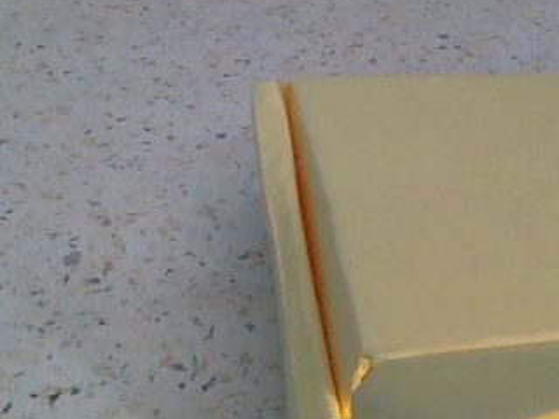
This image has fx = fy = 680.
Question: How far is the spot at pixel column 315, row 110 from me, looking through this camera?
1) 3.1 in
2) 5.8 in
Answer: 2

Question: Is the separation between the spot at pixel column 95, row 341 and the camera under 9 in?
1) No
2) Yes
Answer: 2

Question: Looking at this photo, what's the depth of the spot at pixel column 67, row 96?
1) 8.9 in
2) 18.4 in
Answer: 1

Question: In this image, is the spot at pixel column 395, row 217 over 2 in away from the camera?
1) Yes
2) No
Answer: 1

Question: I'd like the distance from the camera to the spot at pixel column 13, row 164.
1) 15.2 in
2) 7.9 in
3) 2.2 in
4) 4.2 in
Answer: 2

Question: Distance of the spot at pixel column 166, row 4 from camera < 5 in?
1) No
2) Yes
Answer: 1

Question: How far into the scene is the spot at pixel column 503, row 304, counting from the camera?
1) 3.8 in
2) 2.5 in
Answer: 1

